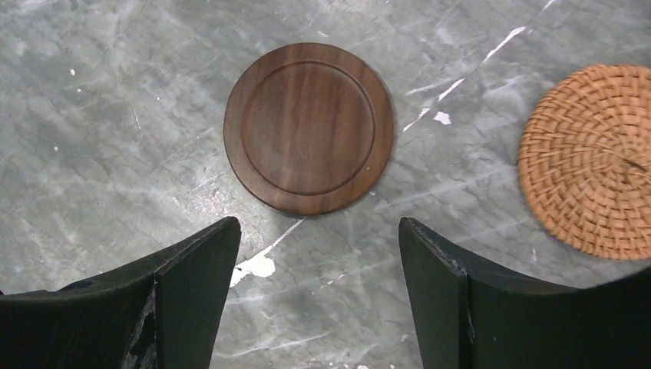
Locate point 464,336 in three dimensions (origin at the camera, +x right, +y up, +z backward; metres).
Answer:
(0.031, -0.036, -0.077)

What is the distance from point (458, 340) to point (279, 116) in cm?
13.4

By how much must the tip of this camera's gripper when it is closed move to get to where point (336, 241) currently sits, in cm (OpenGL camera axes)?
(0.8, -1.3, -3.1)

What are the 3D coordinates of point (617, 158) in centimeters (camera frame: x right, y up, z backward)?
(14.3, 1.2, -16.4)

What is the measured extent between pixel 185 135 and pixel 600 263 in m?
0.232

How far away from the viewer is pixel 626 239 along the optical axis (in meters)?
0.166

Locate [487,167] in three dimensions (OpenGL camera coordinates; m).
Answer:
(0.082, 0.008, -0.174)

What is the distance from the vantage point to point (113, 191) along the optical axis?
188 mm

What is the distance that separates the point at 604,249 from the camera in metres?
0.165

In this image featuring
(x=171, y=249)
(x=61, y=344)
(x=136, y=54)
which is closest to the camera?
(x=61, y=344)

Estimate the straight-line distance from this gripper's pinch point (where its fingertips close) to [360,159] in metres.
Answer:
0.044

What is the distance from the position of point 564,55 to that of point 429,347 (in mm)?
162

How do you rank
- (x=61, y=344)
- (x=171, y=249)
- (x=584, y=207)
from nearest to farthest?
(x=61, y=344) < (x=171, y=249) < (x=584, y=207)

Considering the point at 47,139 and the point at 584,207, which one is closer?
the point at 584,207

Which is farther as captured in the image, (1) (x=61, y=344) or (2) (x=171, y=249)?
(2) (x=171, y=249)

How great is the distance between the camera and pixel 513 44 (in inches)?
6.79

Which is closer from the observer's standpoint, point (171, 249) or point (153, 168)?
point (171, 249)

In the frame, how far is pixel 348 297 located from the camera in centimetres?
18.0

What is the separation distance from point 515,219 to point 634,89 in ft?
0.280

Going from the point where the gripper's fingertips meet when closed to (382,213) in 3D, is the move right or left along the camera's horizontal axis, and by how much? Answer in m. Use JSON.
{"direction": "right", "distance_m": 0.033}

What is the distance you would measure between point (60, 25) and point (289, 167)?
157 mm

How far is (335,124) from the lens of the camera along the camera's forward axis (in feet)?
0.572

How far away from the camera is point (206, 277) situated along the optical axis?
0.363ft

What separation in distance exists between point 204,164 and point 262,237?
0.052 m

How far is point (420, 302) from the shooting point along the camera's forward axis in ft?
0.376

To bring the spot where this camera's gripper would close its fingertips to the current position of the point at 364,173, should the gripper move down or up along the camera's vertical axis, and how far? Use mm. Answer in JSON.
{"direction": "up", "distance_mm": 24}

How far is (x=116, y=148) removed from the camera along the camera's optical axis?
0.616ft
